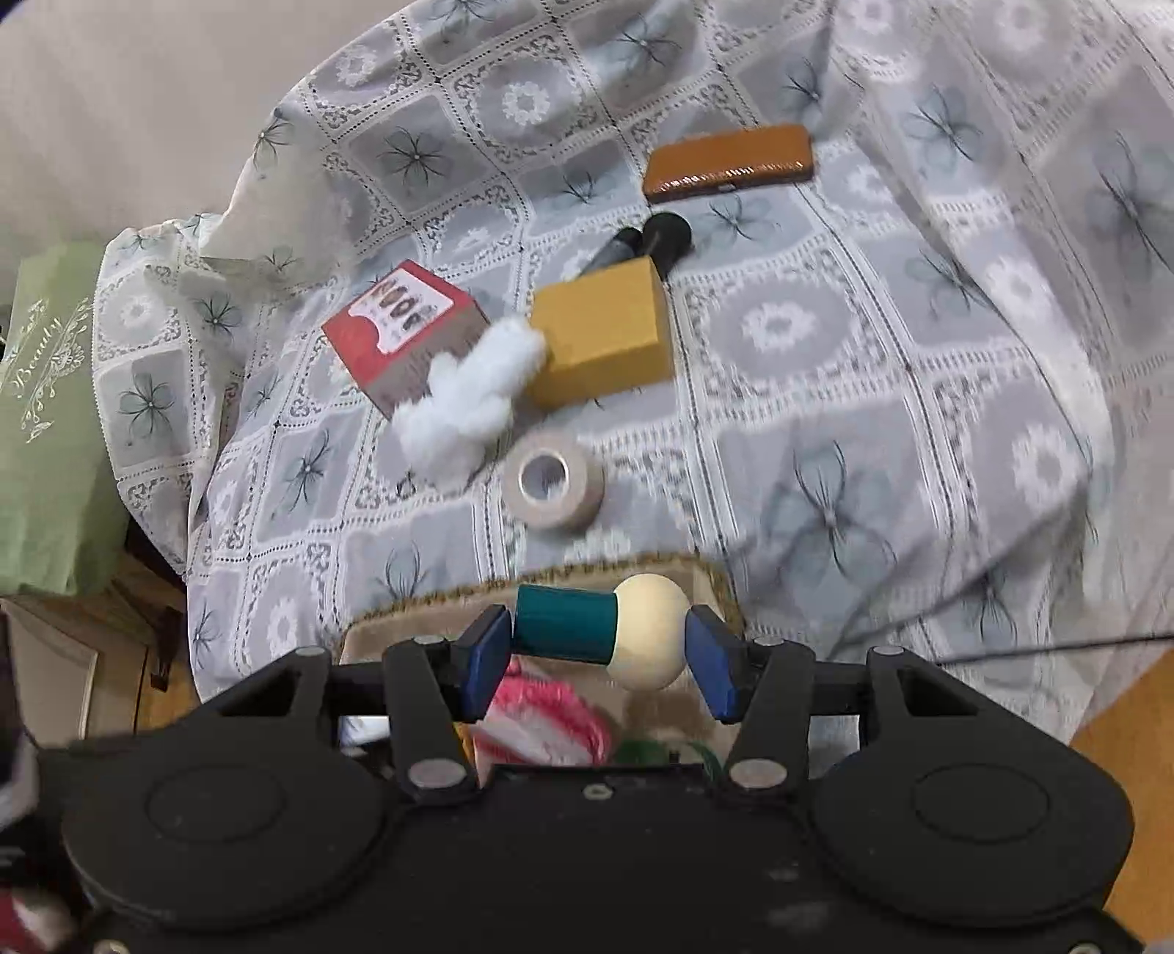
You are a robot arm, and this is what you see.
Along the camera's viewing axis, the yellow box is 30 cm out.
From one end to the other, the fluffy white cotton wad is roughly 11 cm.
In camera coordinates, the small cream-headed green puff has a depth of 14 cm.
